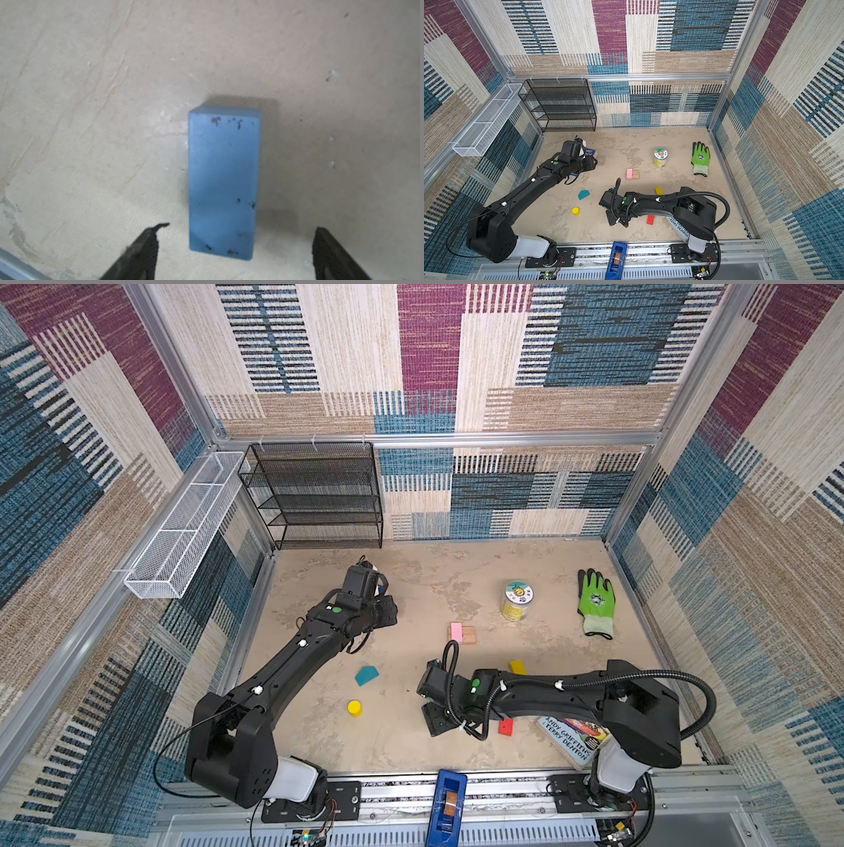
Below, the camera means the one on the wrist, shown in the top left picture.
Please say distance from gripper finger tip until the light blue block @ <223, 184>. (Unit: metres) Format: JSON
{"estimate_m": 0.025}
